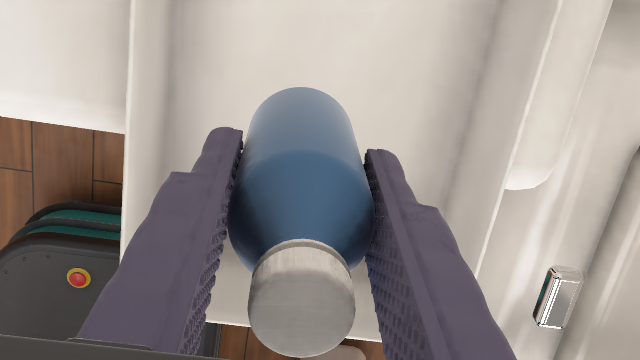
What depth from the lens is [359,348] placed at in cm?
161.8

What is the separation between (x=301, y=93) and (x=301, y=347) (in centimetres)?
11.9

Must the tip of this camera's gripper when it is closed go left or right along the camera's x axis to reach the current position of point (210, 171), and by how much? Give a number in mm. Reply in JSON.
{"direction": "left", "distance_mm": 23}

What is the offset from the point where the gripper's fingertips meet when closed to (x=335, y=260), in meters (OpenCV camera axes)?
(0.010, 0.022, -0.075)

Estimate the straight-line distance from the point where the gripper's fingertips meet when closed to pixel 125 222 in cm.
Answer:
17.5

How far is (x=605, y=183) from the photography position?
1.848 feet

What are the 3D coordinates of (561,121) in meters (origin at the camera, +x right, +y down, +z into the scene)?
(0.172, -0.042, 0.415)

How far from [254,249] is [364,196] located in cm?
3.5

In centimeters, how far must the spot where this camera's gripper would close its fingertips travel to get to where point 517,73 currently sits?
18.6

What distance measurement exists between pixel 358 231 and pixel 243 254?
0.106 feet

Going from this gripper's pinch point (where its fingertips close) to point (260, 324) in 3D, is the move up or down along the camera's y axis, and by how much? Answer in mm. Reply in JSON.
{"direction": "down", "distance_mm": 35}

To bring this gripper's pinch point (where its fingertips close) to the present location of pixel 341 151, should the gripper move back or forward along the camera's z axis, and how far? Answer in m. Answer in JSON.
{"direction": "back", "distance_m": 0.035}

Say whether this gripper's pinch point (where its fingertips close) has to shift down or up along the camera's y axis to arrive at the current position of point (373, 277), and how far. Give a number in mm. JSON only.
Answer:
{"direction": "down", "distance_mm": 31}

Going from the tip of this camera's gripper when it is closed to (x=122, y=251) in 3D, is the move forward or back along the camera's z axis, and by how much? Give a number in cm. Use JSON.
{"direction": "forward", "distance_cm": 14.1}

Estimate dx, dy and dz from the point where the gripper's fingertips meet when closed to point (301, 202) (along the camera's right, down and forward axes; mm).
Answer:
(2, 9, -58)

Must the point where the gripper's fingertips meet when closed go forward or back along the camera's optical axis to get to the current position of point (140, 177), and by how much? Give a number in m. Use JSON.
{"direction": "forward", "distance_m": 0.149}

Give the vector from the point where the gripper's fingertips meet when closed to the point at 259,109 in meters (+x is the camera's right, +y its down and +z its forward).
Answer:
(-0.017, -0.024, 0.023)

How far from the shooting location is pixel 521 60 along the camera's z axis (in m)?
0.334

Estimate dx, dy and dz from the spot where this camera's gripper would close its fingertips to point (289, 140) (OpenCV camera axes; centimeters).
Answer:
(-0.2, -0.8, -3.6)

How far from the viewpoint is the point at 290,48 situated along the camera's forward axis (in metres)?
0.382
